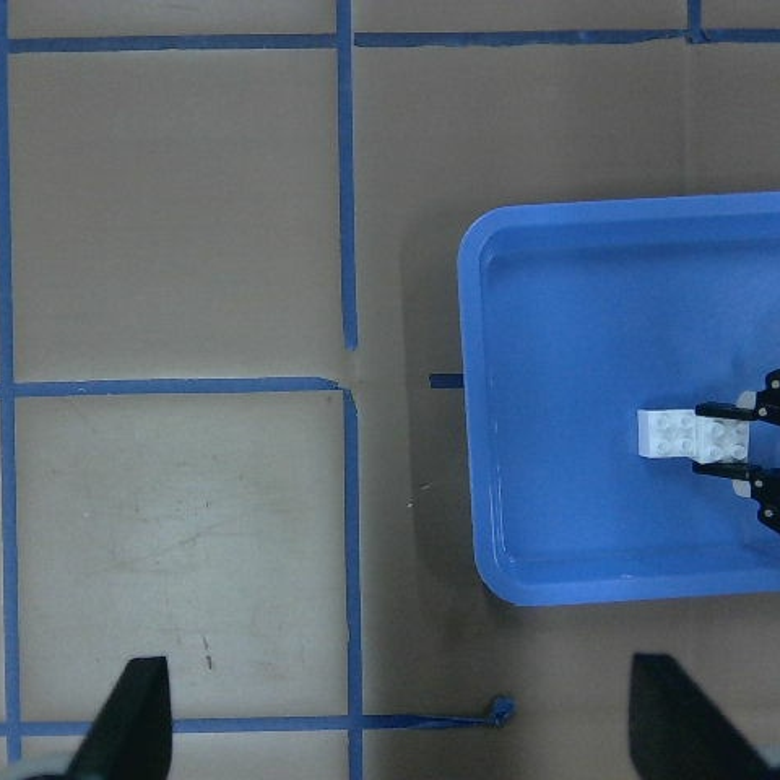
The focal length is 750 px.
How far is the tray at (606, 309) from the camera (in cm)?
49.6
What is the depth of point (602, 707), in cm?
53.1
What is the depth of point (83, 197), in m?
0.528
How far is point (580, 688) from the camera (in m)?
0.531
